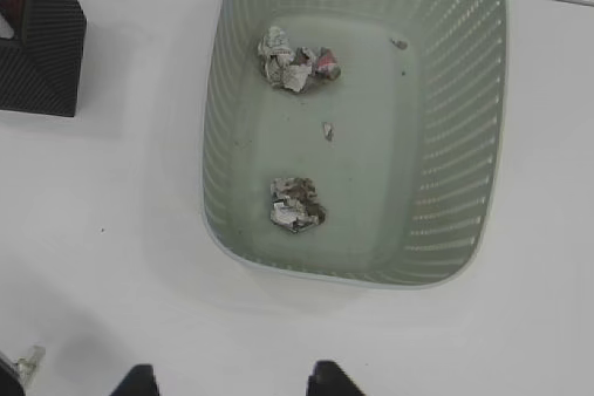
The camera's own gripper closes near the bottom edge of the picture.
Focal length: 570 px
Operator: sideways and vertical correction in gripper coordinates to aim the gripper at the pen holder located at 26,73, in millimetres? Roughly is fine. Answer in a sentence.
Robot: The sideways and vertical offset from the gripper's axis to the pen holder located at 26,73 is 110 mm left and 34 mm up.
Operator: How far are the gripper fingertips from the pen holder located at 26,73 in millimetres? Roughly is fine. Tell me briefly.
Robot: About 269 mm from the pen holder located at 26,73.
